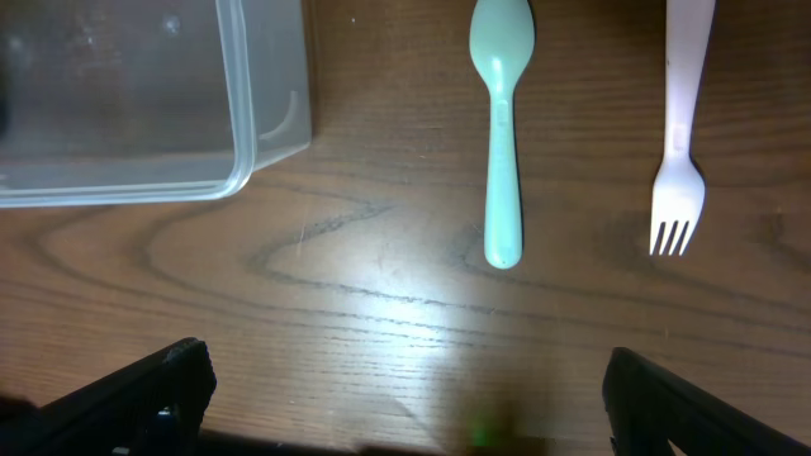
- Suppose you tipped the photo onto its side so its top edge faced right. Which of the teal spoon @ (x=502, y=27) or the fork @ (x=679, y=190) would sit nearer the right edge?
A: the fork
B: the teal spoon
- B: the teal spoon
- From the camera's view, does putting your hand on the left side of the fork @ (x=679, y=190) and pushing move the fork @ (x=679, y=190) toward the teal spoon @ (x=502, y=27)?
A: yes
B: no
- B: no
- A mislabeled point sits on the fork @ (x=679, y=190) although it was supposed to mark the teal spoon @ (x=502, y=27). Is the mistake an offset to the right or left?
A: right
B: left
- A: right
